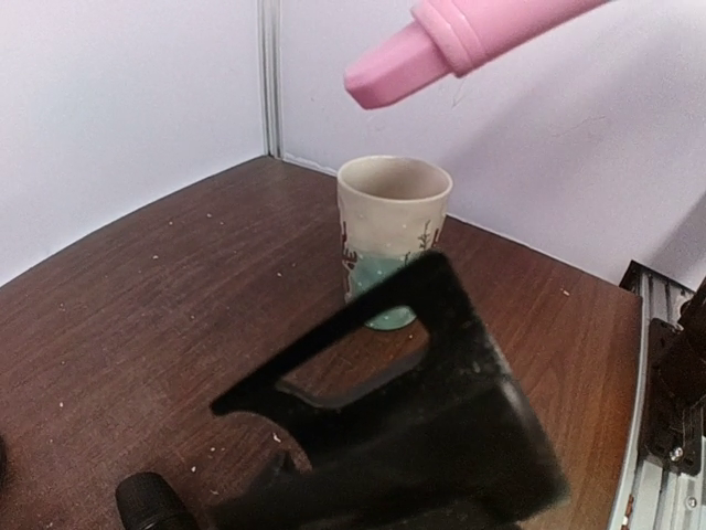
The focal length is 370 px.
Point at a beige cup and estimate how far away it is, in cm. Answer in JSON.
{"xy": [388, 234], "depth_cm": 27.0}
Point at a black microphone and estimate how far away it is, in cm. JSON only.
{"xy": [148, 502], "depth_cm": 16.4}
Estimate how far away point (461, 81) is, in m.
0.475
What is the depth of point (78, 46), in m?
0.355
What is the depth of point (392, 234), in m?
0.269
